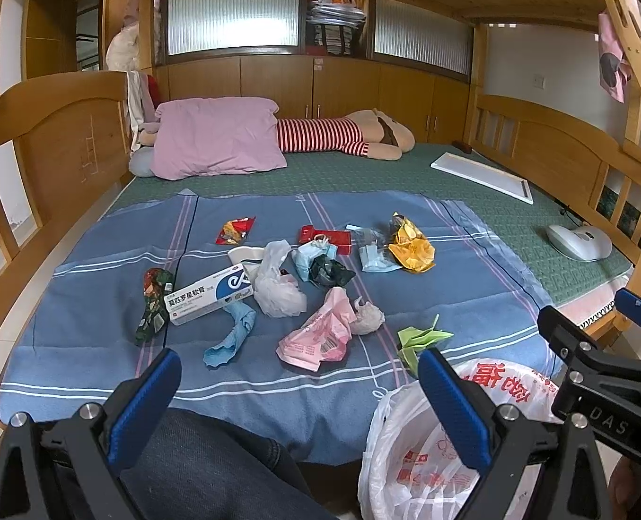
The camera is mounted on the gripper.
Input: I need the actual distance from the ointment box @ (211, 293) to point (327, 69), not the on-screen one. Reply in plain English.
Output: The real-world distance between the ointment box @ (211, 293) and point (327, 69) is approximately 1448 mm.
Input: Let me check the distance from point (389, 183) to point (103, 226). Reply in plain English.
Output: The real-world distance between point (389, 183) and point (103, 226) is approximately 910 mm.
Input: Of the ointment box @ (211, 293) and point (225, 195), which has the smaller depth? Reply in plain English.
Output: Looking at the ointment box @ (211, 293) and point (225, 195), the camera sits closer to the ointment box @ (211, 293).
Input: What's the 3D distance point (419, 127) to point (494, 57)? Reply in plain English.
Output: The 3D distance between point (419, 127) and point (494, 57) comes to 766 mm.
